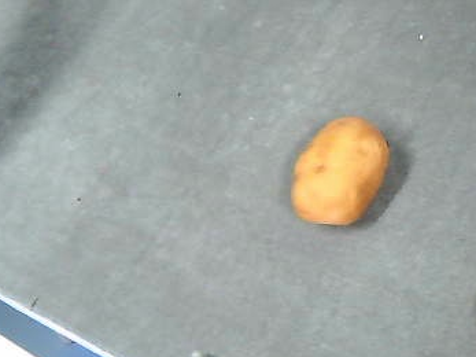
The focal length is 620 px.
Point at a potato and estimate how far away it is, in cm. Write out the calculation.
Pixel: (340, 166)
Edges: (314, 221), (365, 119)
Apparent size = √((365 − 314)² + (221 − 119)²) = 114 px
Physical size ≈ 8.4 cm
Distance = focal length × physical size ÷ apparent size = 620 × 8.4 ÷ 114 = 45.7 cm
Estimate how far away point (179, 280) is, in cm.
50.8
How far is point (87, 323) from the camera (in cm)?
52.0
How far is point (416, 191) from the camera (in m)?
0.470
